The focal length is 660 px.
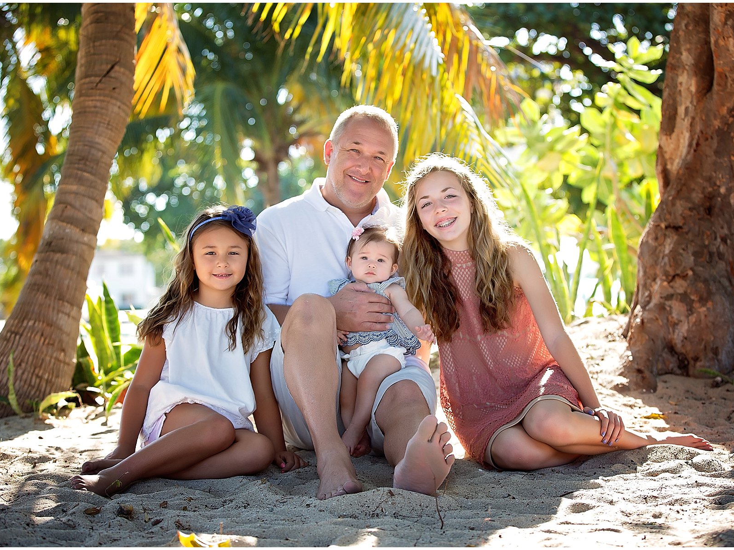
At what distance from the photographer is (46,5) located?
10.1 metres

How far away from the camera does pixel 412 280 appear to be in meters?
2.61

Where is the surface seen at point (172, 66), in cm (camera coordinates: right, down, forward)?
(-140, -150, 482)

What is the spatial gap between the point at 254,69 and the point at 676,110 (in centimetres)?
1141

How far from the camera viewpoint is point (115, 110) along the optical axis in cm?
400

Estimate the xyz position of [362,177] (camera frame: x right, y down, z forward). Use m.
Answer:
(-0.02, -0.43, 2.92)

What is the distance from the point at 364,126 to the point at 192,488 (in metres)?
1.66

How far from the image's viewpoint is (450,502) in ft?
6.31

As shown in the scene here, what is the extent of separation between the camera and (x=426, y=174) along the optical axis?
2.65m

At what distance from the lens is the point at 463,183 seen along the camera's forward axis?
8.68 ft

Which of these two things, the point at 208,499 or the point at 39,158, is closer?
the point at 208,499

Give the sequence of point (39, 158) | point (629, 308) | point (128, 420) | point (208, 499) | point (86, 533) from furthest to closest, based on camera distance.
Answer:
point (39, 158)
point (629, 308)
point (128, 420)
point (208, 499)
point (86, 533)

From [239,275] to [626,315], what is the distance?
115 inches

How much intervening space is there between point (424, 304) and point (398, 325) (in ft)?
0.44

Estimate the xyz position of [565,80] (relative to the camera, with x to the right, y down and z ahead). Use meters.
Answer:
(3.67, -3.60, 12.13)

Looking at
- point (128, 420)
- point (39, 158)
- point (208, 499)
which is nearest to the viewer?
point (208, 499)

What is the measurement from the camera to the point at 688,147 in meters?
3.57

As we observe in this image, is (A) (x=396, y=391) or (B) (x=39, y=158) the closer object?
(A) (x=396, y=391)

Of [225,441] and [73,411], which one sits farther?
[73,411]

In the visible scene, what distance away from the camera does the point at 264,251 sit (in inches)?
113

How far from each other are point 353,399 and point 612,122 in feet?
12.5

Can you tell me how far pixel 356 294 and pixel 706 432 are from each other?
60.1 inches

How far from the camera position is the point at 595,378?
3521 mm
